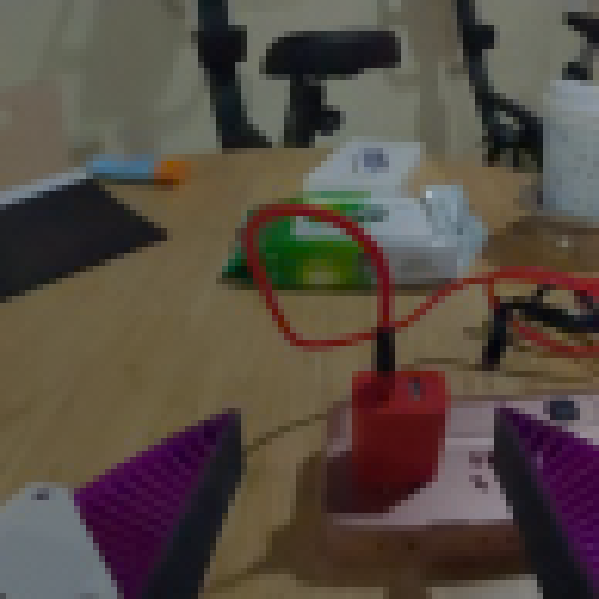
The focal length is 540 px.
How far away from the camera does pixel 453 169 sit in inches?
26.60

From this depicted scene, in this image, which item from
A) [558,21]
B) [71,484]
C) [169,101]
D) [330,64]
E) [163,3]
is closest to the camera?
[71,484]

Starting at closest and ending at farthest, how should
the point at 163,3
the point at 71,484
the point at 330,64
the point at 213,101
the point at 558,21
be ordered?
1. the point at 71,484
2. the point at 330,64
3. the point at 213,101
4. the point at 163,3
5. the point at 558,21

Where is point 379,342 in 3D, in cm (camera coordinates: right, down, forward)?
(3.1, 1.7, 20.9)

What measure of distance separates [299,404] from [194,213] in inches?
12.77

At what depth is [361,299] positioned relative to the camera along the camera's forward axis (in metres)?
0.417

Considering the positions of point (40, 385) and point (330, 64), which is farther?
point (330, 64)

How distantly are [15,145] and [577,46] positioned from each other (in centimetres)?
302.7

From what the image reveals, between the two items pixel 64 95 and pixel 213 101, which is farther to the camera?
pixel 64 95

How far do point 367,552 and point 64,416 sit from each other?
0.646 ft

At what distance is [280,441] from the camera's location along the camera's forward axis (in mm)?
292

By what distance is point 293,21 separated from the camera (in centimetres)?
197.3

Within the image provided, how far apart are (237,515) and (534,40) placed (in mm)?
3016

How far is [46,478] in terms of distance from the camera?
0.262 meters

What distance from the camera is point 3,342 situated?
36.8cm

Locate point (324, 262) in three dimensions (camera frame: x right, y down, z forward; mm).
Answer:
(19, -29, 428)

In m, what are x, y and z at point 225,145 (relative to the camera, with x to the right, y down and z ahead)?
(-0.233, -0.461, 1.589)

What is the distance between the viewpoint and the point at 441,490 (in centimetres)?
21.8

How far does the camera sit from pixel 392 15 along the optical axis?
2128 millimetres

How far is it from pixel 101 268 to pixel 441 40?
233.2cm

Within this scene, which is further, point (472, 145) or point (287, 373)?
point (472, 145)

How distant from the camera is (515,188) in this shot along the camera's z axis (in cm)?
61.3

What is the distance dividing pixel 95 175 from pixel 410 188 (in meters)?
0.418
